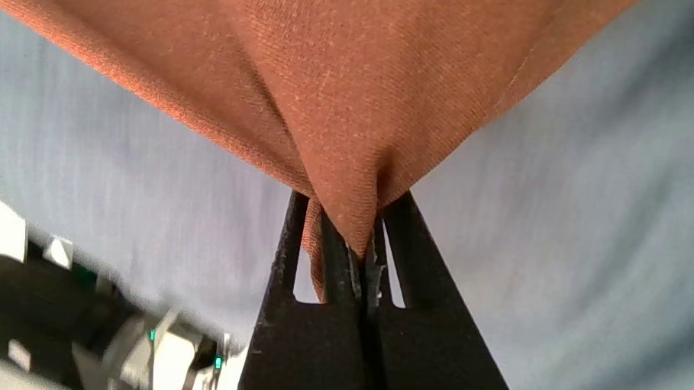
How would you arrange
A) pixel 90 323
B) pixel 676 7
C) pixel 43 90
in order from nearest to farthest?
pixel 676 7 → pixel 43 90 → pixel 90 323

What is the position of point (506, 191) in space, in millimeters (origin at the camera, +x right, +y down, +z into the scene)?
(46, -1, 150)

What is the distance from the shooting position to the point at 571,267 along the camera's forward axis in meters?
0.156

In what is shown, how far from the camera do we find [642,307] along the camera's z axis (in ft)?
0.513

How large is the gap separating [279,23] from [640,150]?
0.100 m

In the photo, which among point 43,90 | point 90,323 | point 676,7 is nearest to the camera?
point 676,7

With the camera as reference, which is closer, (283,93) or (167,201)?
(283,93)

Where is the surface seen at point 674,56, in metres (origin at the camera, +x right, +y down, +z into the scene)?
(0.077, -0.033, 0.123)

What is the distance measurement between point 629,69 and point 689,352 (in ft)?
0.299

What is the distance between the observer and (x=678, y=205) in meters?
0.140

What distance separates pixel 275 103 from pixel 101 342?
1.262ft

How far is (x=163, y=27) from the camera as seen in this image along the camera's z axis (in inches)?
4.80

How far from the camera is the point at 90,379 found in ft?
1.202

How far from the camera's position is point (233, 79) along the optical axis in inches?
4.98

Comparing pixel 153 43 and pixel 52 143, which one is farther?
pixel 52 143

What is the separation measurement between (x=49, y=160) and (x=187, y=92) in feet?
0.307

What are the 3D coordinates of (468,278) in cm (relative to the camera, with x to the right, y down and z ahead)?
(3.9, 2.7, 16.7)

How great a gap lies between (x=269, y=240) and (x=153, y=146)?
53 millimetres

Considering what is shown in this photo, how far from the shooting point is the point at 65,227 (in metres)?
0.204

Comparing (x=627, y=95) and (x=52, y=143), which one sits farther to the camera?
(x=52, y=143)

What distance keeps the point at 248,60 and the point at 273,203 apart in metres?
0.061

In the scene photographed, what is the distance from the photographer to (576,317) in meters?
0.164

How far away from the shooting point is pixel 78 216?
19.7cm
